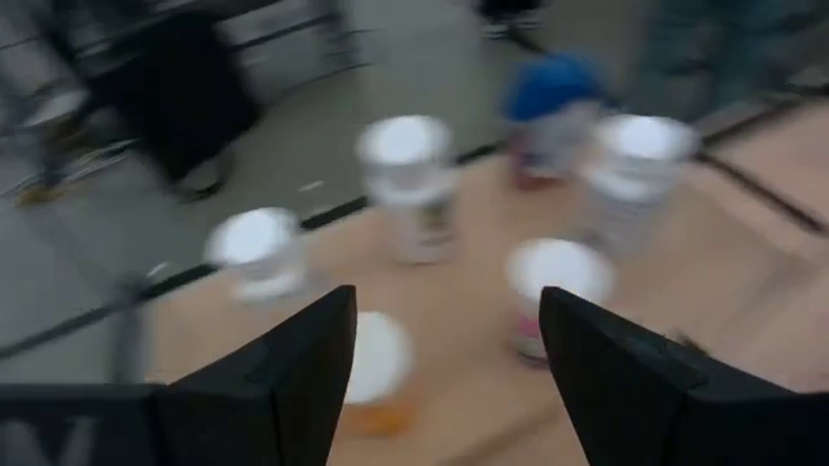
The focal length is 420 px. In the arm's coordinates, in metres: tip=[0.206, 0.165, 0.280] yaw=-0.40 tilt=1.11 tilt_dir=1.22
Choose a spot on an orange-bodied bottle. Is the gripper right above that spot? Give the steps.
Orange-bodied bottle: at (372, 376)
Going straight down, the gripper lands: below the picture
Error right in the picture ≈ -0.039 m
Error up in the picture ≈ 0.021 m
Picture right, in the arm's axes = (cos(yaw), sin(yaw)) = (cos(-0.40), sin(-0.40)) = (0.921, -0.389)
Picture up, in the arm's axes = (-sin(yaw), cos(yaw)) = (0.389, 0.921)
Move = error right × picture right + error up × picture up = -0.039 × (0.921, -0.389) + 0.021 × (0.389, 0.921) = (-0.028, 0.035) m
New position = tip + move = (0.206, 0.165) + (-0.028, 0.035) = (0.178, 0.200) m
Length of the move = √((-0.028)² + 0.035²) = 0.045 m
Lined up (within 0.02 m)? 0.045 ≥ 0.02, so no
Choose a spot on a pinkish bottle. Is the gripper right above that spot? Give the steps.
Pinkish bottle: at (558, 262)
Going straight down, the gripper lands: below the picture
Error right in the picture ≈ 0.049 m
Error up in the picture ≈ 0.064 m
Picture right, in the arm's axes = (cos(yaw), sin(yaw)) = (cos(-0.40), sin(-0.40)) = (0.921, -0.389)
Picture up, in the arm's axes = (-sin(yaw), cos(yaw)) = (0.389, 0.921)
Move = error right × picture right + error up × picture up = 0.049 × (0.921, -0.389) + 0.064 × (0.389, 0.921) = (0.070, 0.040) m
New position = tip + move = (0.206, 0.165) + (0.070, 0.040) = (0.276, 0.205) m
Length of the move = √(0.070² + 0.040²) = 0.081 m
Lined up (within 0.02 m)? 0.081 ≥ 0.02, so no
